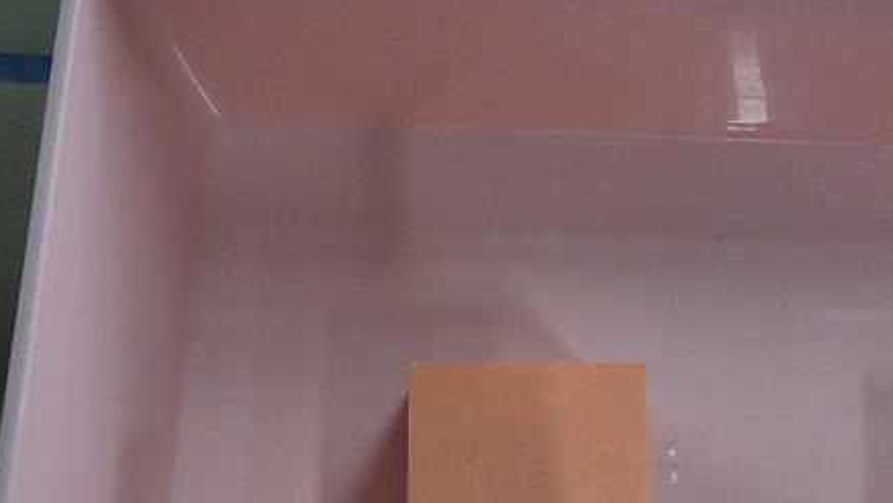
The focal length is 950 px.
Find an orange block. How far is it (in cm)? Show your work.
Pixel: (530, 454)
Edge pixels: (409, 496), (648, 496)
Apparent size = 648 - 409 = 239 px
Physical size ≈ 5.9 cm
Distance = focal length × physical size / apparent size = 950 × 5.9 / 239 = 23.5 cm
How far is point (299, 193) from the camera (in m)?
0.311
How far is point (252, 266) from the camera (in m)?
0.303
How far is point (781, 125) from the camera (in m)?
0.325
